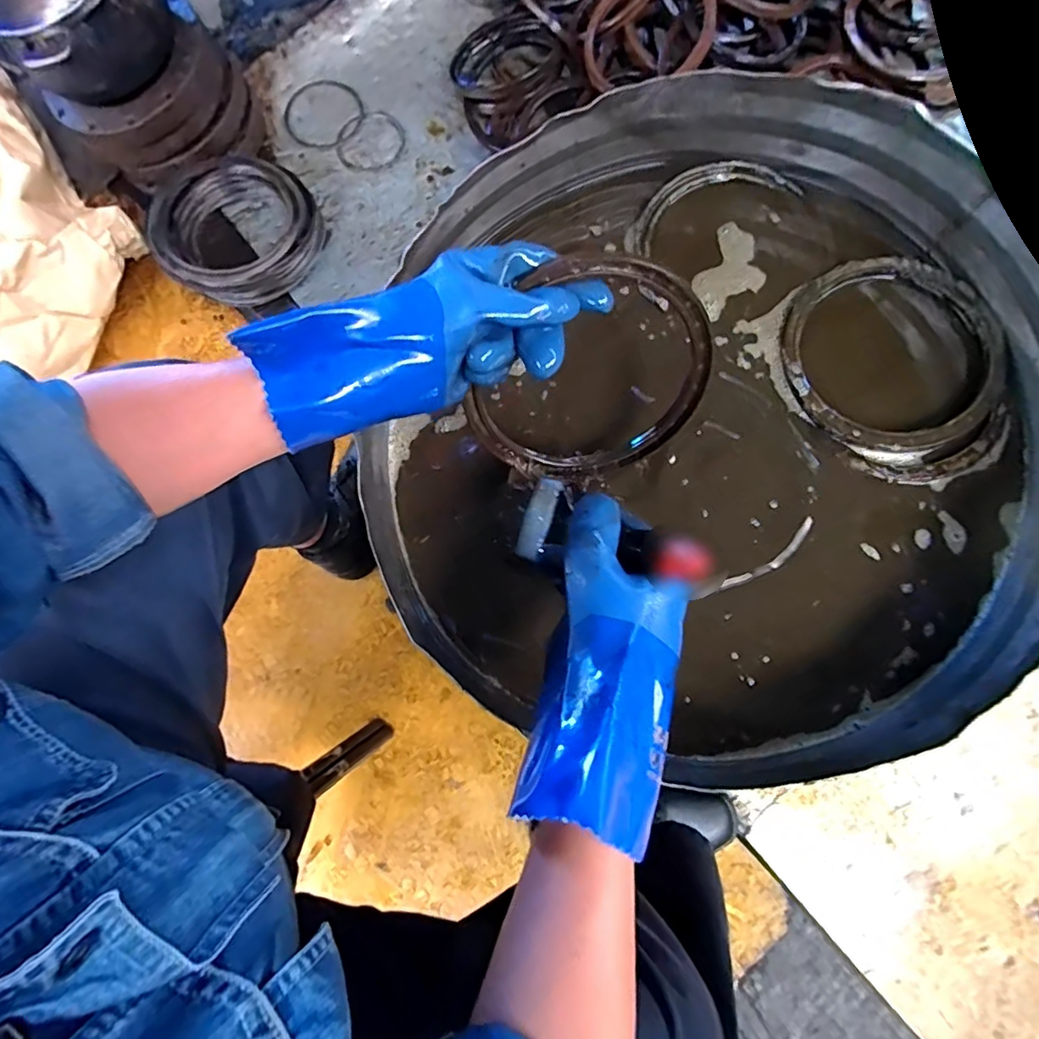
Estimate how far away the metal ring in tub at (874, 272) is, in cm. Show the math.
Endpoints: (781, 360), (1007, 360)
Actual size: about 20.3 cm
Size in pixels = 1007 - 781 = 226 px
Focal length: about 550 px
Depth = focal length * actual size / size in pixels = 550 * 20.3 / 226 = 49.4 cm
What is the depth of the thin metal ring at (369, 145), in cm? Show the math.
Endpoints: (334, 142), (406, 142)
Actual size: about 11.7 cm
Size in pixels = 406 - 334 = 72 px
Depth = focal length * actual size / size in pixels = 550 * 11.7 / 72 = 89.4 cm
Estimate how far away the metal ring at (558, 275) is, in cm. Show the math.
Endpoints: (470, 391), (705, 390)
Actual size: about 17.4 cm
Size in pixels = sqrt((705 - 470)^2 + (391 - 390)^2) = 235 px
Depth = focal length * actual size / size in pixels = 550 * 17.4 / 235 = 40.7 cm
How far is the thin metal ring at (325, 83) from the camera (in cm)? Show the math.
Endpoints: (282, 115), (366, 115)
Actual size: about 13.8 cm
Size in pixels = 366 - 282 = 84 px
Depth = focal length * actual size / size in pixels = 550 * 13.8 / 84 = 90.4 cm
